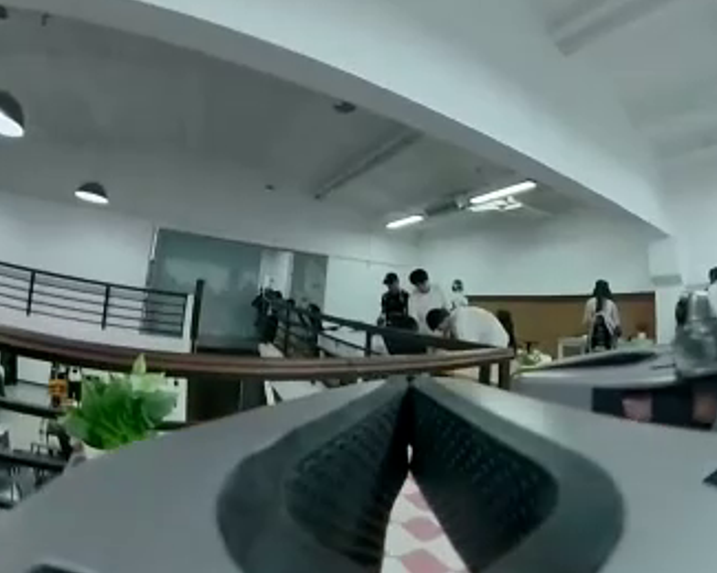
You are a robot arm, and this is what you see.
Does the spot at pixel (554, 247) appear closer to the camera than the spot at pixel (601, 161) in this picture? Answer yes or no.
No.
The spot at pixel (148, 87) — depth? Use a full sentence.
Relative to the camera, the spot at pixel (148, 87) sits at a depth of 3.49 m.
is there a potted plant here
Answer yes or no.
Yes.
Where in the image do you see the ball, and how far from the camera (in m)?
There isn't a ball in this view.
